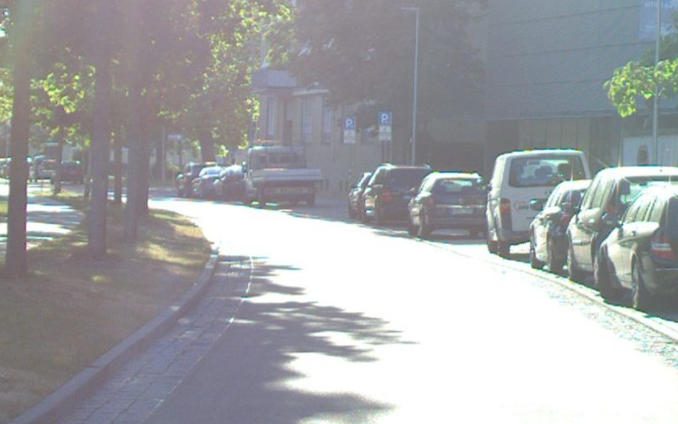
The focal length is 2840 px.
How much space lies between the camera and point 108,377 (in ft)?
64.4

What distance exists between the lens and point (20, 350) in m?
20.9

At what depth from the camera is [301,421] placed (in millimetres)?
17262

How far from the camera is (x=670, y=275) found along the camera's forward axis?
105ft

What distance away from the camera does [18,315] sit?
2518cm

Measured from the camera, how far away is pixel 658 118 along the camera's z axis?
7492 cm

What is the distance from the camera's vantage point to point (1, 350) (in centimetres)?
2084
